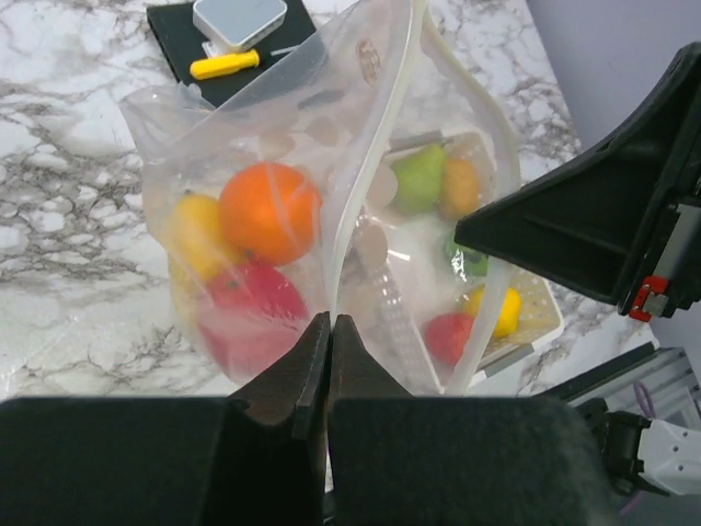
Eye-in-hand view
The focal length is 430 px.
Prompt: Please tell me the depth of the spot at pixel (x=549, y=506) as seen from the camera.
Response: It's about 2.8 cm away.

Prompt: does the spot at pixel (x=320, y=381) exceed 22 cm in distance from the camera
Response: No.

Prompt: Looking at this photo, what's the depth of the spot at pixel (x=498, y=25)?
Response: I'd estimate 75.9 cm.

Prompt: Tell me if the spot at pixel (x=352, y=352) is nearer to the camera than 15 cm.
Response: Yes.

